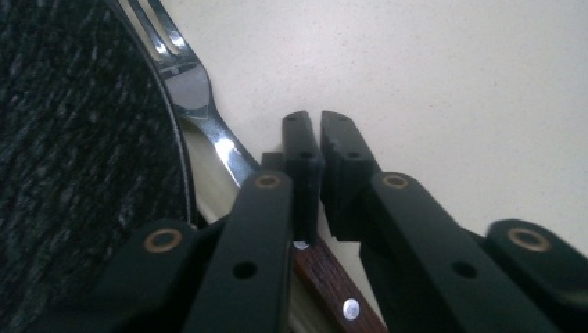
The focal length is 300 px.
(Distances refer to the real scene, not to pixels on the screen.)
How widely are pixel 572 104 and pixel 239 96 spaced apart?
15.2 centimetres

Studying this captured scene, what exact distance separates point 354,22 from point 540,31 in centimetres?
9.4

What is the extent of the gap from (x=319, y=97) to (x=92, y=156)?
78 millimetres

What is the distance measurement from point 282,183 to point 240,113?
0.044 m

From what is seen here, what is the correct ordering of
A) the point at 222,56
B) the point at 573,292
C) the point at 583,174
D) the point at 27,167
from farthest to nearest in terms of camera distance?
the point at 583,174
the point at 222,56
the point at 27,167
the point at 573,292

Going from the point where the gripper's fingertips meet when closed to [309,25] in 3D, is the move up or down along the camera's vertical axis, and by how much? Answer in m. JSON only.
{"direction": "up", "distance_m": 0.052}

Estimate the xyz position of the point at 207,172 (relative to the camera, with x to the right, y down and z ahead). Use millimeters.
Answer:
(-29, 2, 99)

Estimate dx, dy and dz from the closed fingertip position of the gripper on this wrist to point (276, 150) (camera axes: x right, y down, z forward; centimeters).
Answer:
(-1.1, -0.1, 0.2)

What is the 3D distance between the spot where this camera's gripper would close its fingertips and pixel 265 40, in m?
0.047

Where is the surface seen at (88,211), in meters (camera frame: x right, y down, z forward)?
(-0.059, 0.013, 0.085)

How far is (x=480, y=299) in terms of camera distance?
0.046 m

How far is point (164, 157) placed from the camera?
3.34 inches

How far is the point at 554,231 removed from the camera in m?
0.127

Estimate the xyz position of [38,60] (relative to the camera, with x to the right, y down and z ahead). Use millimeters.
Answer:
(-75, -31, 87)

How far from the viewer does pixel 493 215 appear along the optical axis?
0.402 ft

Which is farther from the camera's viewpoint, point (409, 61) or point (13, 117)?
point (409, 61)

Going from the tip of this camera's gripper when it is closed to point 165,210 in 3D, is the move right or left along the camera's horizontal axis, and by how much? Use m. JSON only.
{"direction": "left", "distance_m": 0.040}

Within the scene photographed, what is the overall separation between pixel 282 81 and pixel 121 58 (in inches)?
2.10

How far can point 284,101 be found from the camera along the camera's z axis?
0.372 ft

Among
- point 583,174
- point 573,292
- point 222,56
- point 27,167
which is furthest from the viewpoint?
point 583,174

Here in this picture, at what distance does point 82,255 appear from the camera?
8.4 centimetres

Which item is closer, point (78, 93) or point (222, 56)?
point (78, 93)

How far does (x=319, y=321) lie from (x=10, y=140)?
0.349 feet

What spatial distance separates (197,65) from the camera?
4.26 inches

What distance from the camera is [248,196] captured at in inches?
2.87

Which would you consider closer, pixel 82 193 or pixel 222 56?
pixel 82 193

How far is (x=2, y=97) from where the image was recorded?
0.286ft
